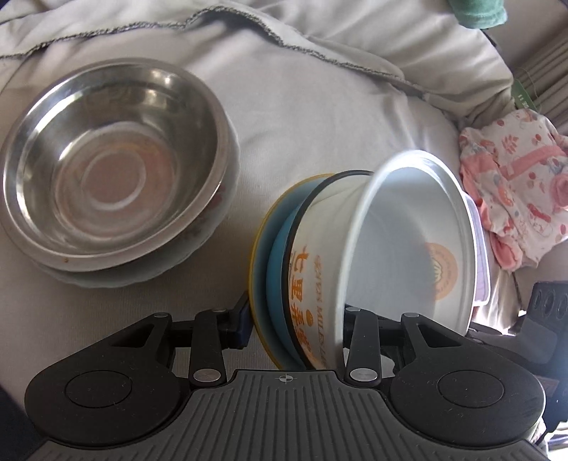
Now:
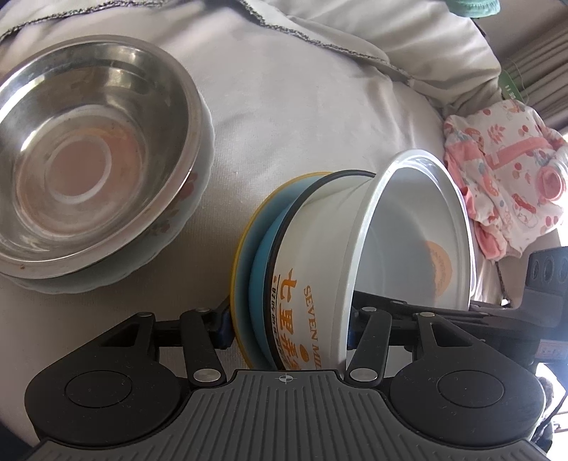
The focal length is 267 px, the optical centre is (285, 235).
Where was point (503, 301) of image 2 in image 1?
[520, 313]
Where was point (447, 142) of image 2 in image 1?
[462, 155]
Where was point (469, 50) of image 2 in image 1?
[481, 61]
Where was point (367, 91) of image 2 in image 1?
[383, 107]
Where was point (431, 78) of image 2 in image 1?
[445, 92]
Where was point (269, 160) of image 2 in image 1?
[290, 175]
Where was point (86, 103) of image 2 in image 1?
[121, 119]
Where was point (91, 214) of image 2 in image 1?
[127, 220]
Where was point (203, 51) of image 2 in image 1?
[226, 72]
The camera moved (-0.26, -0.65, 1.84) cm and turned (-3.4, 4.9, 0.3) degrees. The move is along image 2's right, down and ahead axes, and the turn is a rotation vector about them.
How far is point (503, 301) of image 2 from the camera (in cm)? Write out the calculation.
In image 1: (520, 313)
Lens distortion: too large to triangulate
Depth by eye ≈ 50.3 cm
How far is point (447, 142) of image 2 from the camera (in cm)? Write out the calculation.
In image 1: (462, 155)
Lens distortion: too large to triangulate
Depth by eye ≈ 49.0 cm
